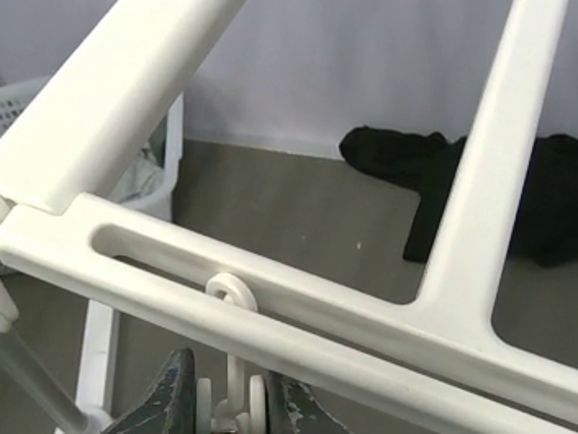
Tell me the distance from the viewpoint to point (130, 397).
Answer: approx. 59.9 centimetres
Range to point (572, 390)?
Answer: approx. 11.0 centimetres
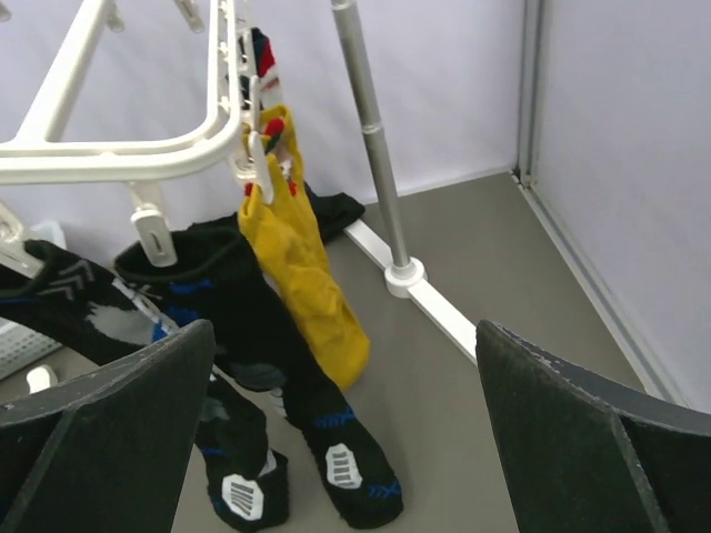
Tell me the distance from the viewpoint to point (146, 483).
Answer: approx. 9.9 centimetres
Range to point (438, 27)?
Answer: approx. 62.6 centimetres
